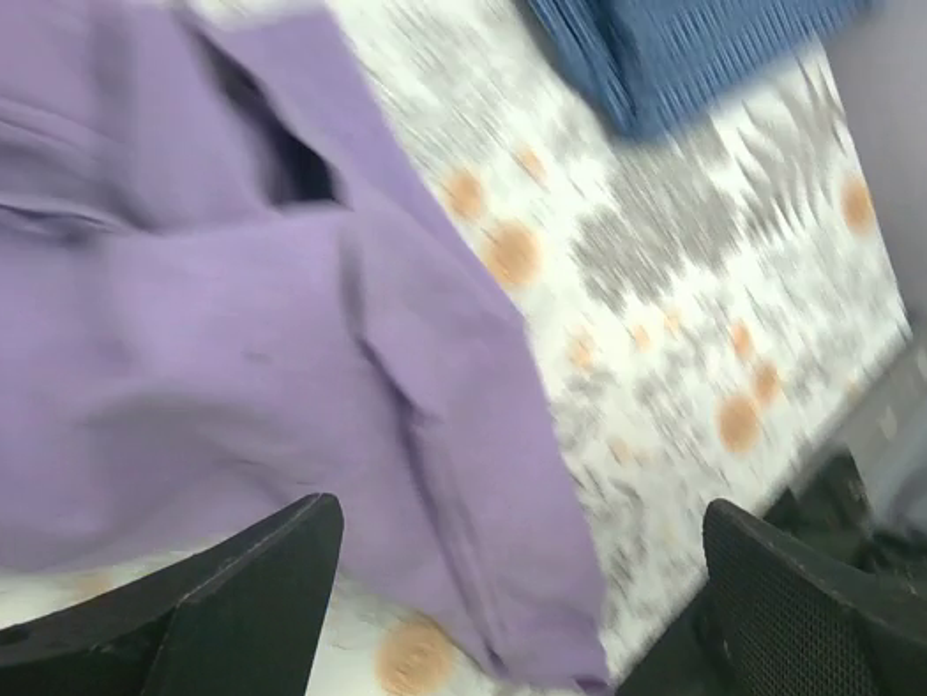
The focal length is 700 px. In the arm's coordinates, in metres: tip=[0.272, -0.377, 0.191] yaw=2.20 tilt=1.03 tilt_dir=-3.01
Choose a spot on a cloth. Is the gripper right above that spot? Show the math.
Cloth: at (652, 62)
Spot straight below the gripper: (267, 466)
Offset right in the picture ~ 0.187 m
Offset up in the picture ~ 0.205 m
Picture right, in the arm's axes = (cos(yaw), sin(yaw)) = (cos(2.20), sin(2.20)) = (-0.589, 0.808)
Picture up, in the arm's axes = (-sin(yaw), cos(yaw)) = (-0.808, -0.589)
Move = offset right * picture right + offset up * picture up = 0.187 * (-0.589, 0.808) + 0.205 * (-0.808, -0.589) = (-0.276, 0.030) m
Goal = tip + move = (0.272, -0.377) + (-0.276, 0.030) = (-0.004, -0.347) m
Length of the move = sqrt((-0.276)**2 + 0.030**2) = 0.278 m
Lined up (within 0.02 m)? 0.278 >= 0.02, so no
